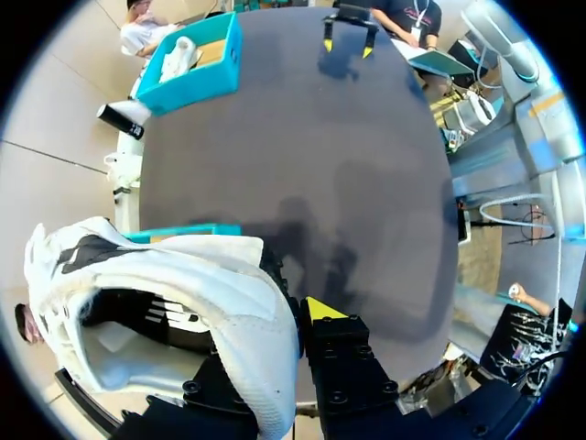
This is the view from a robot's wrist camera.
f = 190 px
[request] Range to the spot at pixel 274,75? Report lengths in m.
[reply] 0.466 meters
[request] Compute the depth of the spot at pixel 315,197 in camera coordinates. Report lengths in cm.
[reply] 45.3 centimeters
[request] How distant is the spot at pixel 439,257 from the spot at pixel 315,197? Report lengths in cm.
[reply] 40.9 centimeters
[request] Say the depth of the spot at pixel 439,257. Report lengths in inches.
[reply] 17.4 inches
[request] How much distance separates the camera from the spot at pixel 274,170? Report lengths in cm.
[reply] 45.6 centimeters
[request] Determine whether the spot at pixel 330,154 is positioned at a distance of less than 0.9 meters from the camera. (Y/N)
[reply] Y
